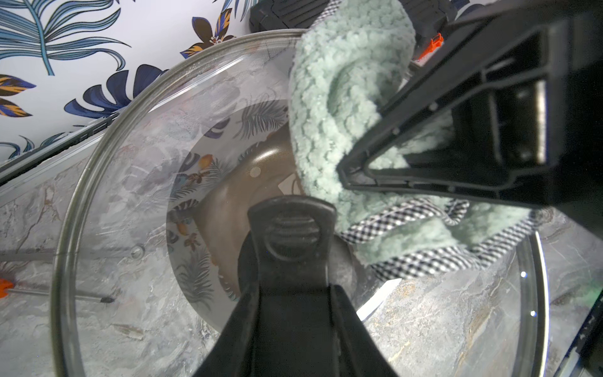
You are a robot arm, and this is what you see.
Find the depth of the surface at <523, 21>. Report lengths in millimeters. 66mm, roughly.
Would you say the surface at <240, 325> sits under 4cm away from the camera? no
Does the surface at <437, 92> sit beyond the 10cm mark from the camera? no
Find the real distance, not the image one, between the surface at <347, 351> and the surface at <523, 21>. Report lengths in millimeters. They're about 112mm apart.
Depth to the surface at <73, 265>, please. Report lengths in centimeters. Somewhere near 13.5cm.
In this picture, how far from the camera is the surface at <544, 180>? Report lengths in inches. I'd estimate 3.1in.
